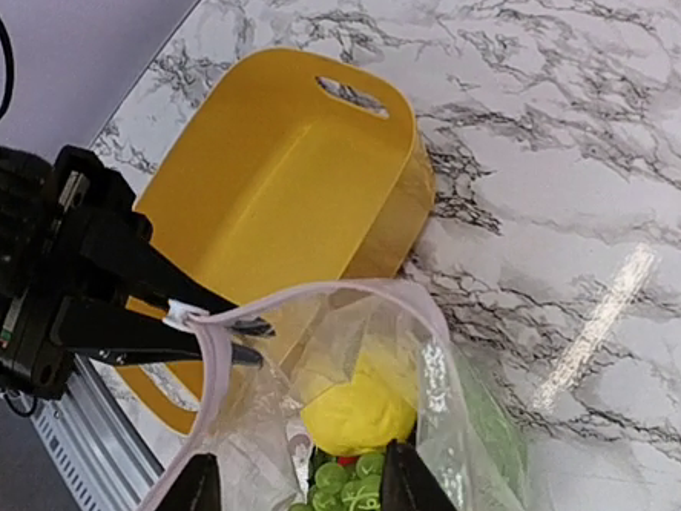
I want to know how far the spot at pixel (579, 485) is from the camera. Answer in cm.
Estimated at 35.2 cm.
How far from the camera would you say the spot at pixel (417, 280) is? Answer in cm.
Around 45.2 cm.
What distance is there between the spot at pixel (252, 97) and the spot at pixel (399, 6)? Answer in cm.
The distance is about 20.6 cm.
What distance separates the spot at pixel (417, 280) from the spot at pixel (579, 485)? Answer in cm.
I get 21.8 cm.
